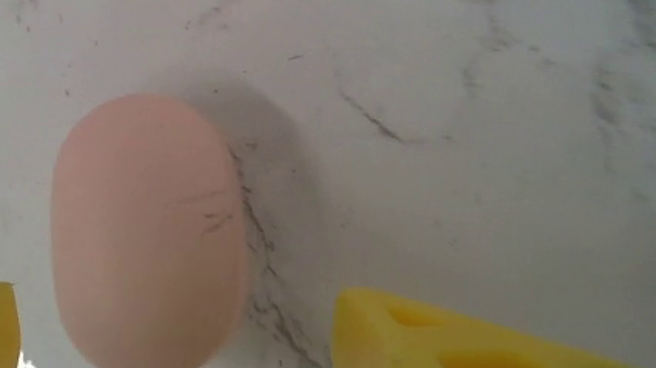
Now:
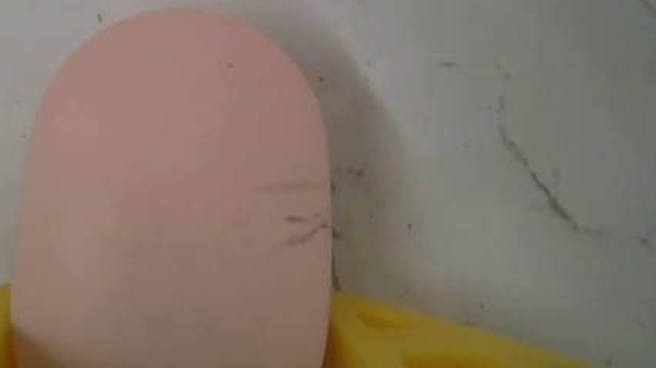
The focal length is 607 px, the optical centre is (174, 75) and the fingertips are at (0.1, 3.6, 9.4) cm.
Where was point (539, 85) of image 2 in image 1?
[356, 53]
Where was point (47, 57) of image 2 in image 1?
[40, 128]
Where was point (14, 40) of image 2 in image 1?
[17, 123]
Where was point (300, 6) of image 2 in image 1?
[192, 47]
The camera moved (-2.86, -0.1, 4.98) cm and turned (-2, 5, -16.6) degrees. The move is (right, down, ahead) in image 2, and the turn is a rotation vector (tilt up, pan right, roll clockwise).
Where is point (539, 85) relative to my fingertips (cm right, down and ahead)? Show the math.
Same point in image 1: (356, 53)
Lens distortion: small
Corrected for the turn = (356, 53) rotated by (2, -5, 16.6) degrees = (302, 77)
Shift in x = 302 - 539 = -237 px
Pixels from centre = 302 - 174 = 128 px
Depth = (focal length * move right - pixels from centre * move ahead) / shift = (607 * (-2.86) - 128 * 4.98) / (-237) = (-1736.02 - 637.44) / (-237) = -2373.46 / (-237) = 10.0 cm
Right of the camera = (x - centre x) * depth / focal length = (539 - 174) * 10.0 / 607 = 6.0 cm
Down from the camera = (y - centre y) * depth / focal length = (85 - 75) * 10.0 / 607 = 0.2 cm
Offset = (right, down, depth) - fingertips = (6.0, 0.2, 10.0) - (0.1, 3.6, 9.4) = (5.9, -3.4, 0.6) cm
Between the fingers? no
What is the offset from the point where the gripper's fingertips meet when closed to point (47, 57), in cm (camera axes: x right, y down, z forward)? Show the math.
Same point in image 1: (40, 128)
Lens distortion: small
Corrected for the turn = (40, 128) rotated by (2, -5, 16.6) degrees = (-23, 59)
Shift in x = -23 - 47 = -70 px
Pixels from centre = -23 - 174 = -197 px
Depth = (focal length * move right - pixels from centre * move ahead) / shift = (607 * (-2.86) - (-197) * 4.98) / (-70) = (-1736.02 - (-981.06)) / (-70) = -754.96 / (-70) = 10.8 cm
Right of the camera = (x - centre x) * depth / focal length = (47 - 174) * 10.8 / 607 = -2.3 cm
Down from the camera = (y - centre y) * depth / focal length = (57 - 75) * 10.8 / 607 = -0.3 cm
Offset = (right, down, depth) - fingertips = (-2.3, -0.3, 10.8) - (0.1, 3.6, 9.4) = (-2.4, -3.9, 1.4) cm
Between the fingers? no
